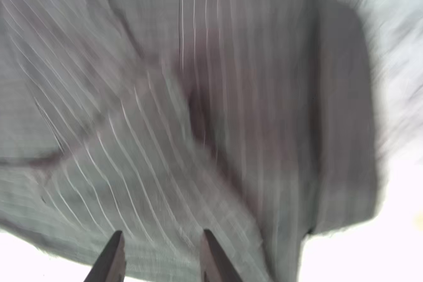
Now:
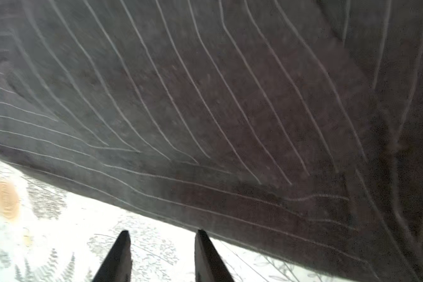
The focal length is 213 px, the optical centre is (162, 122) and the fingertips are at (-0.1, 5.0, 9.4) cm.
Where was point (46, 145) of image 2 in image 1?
[56, 230]
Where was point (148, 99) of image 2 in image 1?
[123, 211]
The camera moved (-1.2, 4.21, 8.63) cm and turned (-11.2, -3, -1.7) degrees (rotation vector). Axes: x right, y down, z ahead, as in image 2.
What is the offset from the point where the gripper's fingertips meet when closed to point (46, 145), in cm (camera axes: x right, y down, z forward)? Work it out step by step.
Same point in image 1: (56, 230)
Lens distortion: small, but non-square pixels can throw off triangulation
Depth ≈ 17.5 cm
Right of the camera = (x - centre x) * depth / focal length = (46 - 162) * 17.5 / 213 = -9.5 cm
Down from the camera = (y - centre y) * depth / focal length = (145 - 122) * 17.5 / 213 = 1.9 cm
Offset = (right, down, depth) - fingertips = (-9.5, 1.9, 17.5) - (-0.1, 5.0, 9.4) = (-9.4, -3.1, 8.1) cm
Between the fingers? no
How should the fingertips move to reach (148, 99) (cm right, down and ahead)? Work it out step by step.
Same point in image 1: (123, 211)
Lens distortion: small, but non-square pixels can throw off triangulation
Depth ≈ 10.1 cm
Right of the camera = (x - centre x) * depth / focal length = (148 - 162) * 10.1 / 213 = -0.7 cm
Down from the camera = (y - centre y) * depth / focal length = (99 - 122) * 10.1 / 213 = -1.1 cm
Offset = (right, down, depth) - fingertips = (-0.7, -1.1, 10.1) - (-0.1, 5.0, 9.4) = (-0.6, -6.1, 0.7) cm
Between the fingers? no
